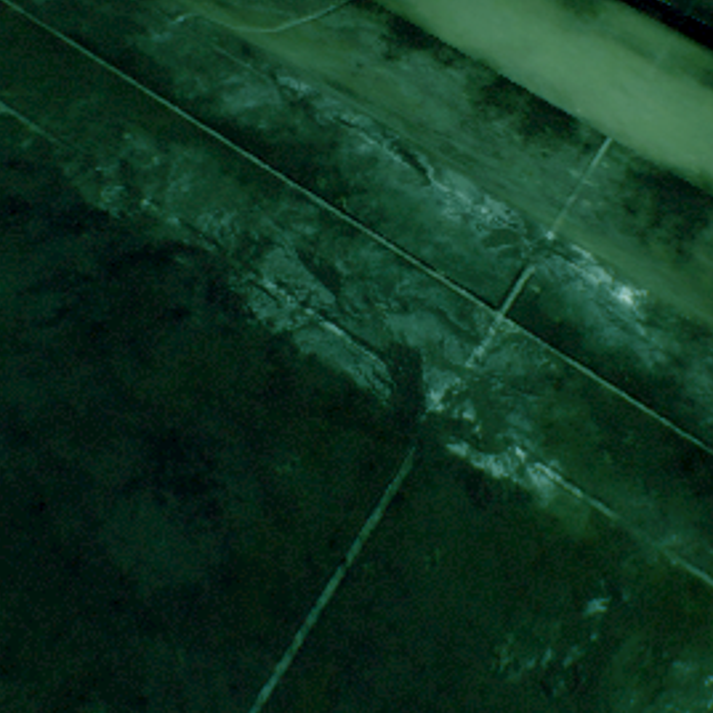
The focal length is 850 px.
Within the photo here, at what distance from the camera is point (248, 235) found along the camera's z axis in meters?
1.98

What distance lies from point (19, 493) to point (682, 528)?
134 centimetres

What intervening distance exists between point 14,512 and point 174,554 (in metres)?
0.32

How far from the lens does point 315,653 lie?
5.63ft

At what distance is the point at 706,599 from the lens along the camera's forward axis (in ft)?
5.81

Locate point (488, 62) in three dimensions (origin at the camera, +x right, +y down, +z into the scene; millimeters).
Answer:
(609, -1362, 3717)

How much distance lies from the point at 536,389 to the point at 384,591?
550 millimetres

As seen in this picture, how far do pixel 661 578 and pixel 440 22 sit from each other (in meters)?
2.87

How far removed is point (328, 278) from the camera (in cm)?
198

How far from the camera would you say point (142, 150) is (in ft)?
6.71

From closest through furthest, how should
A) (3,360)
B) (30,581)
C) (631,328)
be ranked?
(30,581)
(3,360)
(631,328)

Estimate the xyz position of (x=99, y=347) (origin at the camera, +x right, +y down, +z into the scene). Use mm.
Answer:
(-539, -37, 1842)

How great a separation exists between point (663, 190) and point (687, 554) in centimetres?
184

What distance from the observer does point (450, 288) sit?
207cm

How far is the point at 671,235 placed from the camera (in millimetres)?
3025

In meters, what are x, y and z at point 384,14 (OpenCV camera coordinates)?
(0.12, -1.48, 3.46)

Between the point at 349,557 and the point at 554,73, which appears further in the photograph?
the point at 554,73

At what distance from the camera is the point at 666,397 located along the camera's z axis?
6.78 feet

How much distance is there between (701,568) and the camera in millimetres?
1810

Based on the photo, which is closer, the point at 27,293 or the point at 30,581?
the point at 30,581

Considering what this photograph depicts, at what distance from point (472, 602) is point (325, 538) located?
0.30 meters

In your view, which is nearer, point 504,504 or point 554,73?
point 504,504

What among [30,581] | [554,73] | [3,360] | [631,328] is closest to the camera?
[30,581]
